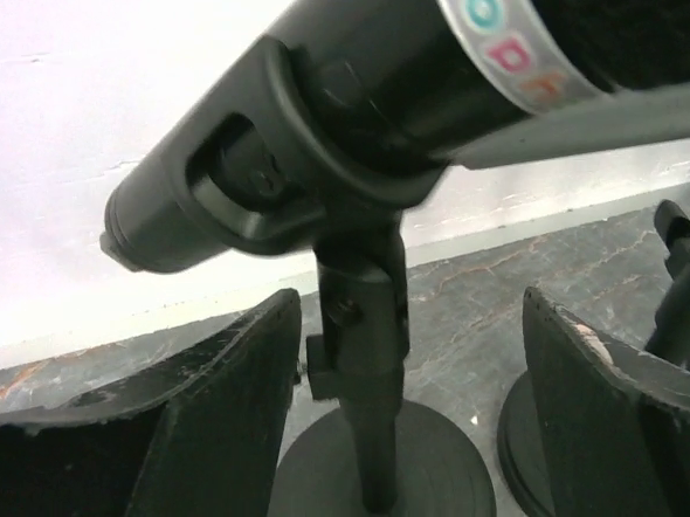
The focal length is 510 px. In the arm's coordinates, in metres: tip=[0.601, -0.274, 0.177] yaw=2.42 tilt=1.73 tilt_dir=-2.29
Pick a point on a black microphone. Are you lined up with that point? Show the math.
Black microphone: at (428, 48)
Where the gripper would land if lowered straight down: (404, 493)
Offset right in the image ≈ 0.001 m
Offset up in the image ≈ -0.022 m (measured parallel to the ground, though from here the point appears above the landing spot)
Image right, in the arm's axes = (cos(yaw), sin(yaw)) = (cos(2.42), sin(2.42)) = (-0.751, 0.661)
Image up, in the arm's axes = (-sin(yaw), cos(yaw)) = (-0.661, -0.751)
Move = offset right × image right + offset up × image up = 0.001 × (-0.751, 0.661) + (-0.022) × (-0.661, -0.751) = (0.014, 0.017) m
New position = tip + move = (0.601, -0.274) + (0.014, 0.017) = (0.615, -0.257) m
Length of the move = √(0.014² + 0.017²) = 0.022 m
Lined up (within 0.02 m)? 0.022 ≥ 0.02, so no
